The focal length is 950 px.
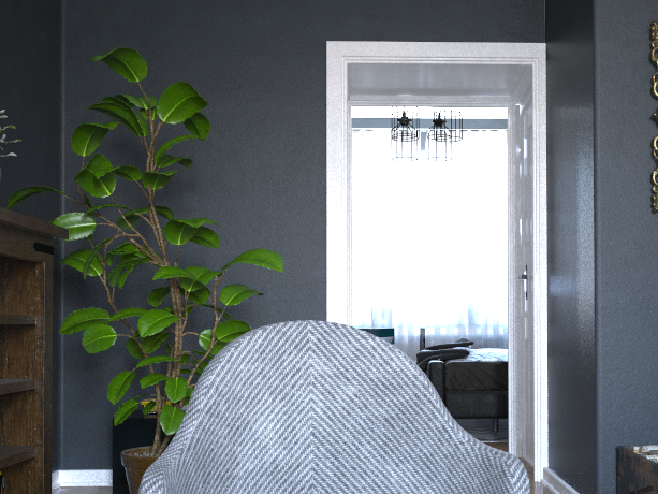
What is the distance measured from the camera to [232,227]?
4.99 m

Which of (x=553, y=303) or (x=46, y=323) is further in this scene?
(x=553, y=303)

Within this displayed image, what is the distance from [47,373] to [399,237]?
243 inches

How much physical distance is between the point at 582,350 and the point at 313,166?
176cm

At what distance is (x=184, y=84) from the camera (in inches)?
149

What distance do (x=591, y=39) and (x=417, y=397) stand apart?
2544 mm

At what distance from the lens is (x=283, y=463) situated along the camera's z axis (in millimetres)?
1770

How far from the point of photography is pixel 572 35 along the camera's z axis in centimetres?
426

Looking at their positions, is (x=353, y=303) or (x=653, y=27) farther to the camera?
(x=353, y=303)

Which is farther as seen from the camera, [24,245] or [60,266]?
[60,266]

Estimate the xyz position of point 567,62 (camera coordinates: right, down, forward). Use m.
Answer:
(1.10, -0.85, 4.37)

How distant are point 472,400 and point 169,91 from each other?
3.57 m

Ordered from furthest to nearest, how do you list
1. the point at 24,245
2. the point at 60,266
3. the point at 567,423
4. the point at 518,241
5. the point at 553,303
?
the point at 518,241 > the point at 60,266 > the point at 553,303 > the point at 567,423 > the point at 24,245

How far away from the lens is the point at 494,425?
688 cm

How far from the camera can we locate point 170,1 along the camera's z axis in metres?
5.10

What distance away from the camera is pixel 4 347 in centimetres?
358

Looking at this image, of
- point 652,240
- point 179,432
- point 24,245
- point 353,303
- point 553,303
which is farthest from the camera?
point 353,303

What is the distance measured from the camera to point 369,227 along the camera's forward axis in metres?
9.54

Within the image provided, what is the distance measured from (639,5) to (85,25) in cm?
282

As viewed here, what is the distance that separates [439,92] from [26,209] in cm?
255

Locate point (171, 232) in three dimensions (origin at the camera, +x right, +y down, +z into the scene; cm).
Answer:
(-62, -5, 387)

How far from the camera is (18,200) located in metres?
4.08

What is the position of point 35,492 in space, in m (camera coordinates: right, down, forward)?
(-1.05, 0.88, 3.47)
